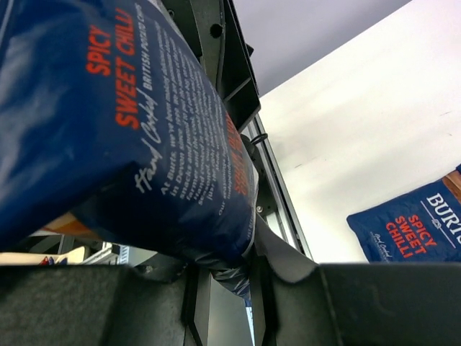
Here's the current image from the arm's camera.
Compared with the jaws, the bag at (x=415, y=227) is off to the right.
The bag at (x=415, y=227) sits 0.415 m from the camera.
